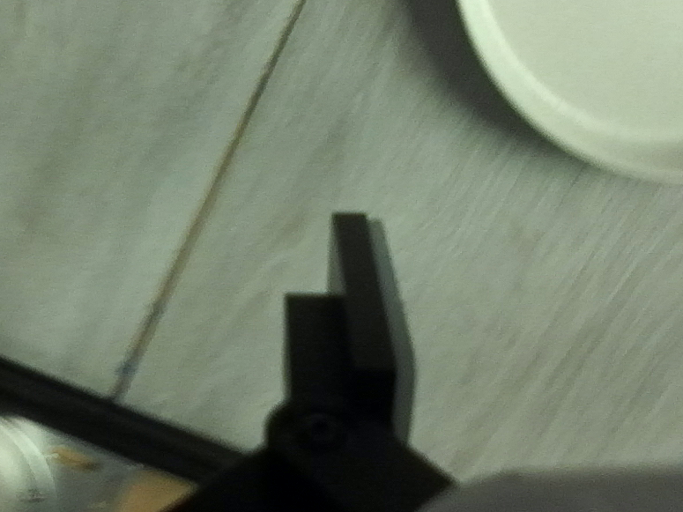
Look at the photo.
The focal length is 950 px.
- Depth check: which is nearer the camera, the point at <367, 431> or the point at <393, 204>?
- Of the two, the point at <367, 431> and the point at <393, 204>, the one nearest the camera is the point at <367, 431>.
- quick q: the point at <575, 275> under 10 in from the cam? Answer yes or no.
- No.
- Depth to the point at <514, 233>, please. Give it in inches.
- The z-distance from the camera to the point at <514, 233> is 19.3 in.
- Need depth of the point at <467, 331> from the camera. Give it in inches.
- In camera coordinates, the point at <467, 331> has a depth of 19.9 in.
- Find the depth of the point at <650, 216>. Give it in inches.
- The depth of the point at <650, 216> is 19.5 in.
